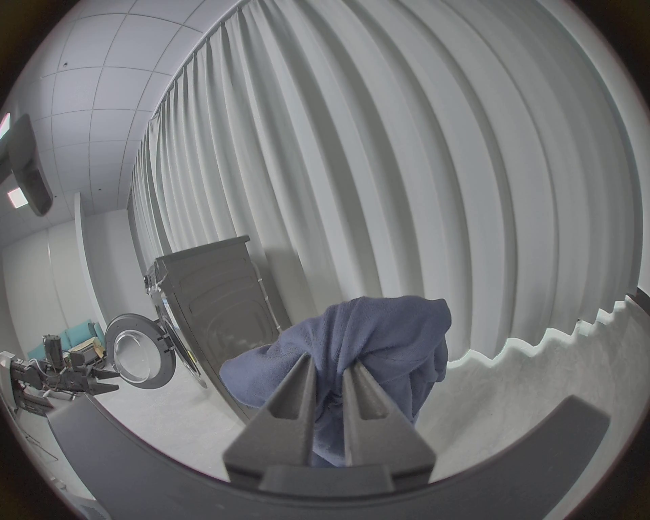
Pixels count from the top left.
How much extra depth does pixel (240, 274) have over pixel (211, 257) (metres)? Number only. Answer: 0.101
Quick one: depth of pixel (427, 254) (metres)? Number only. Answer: 0.643
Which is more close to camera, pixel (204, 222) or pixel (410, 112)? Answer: pixel (410, 112)
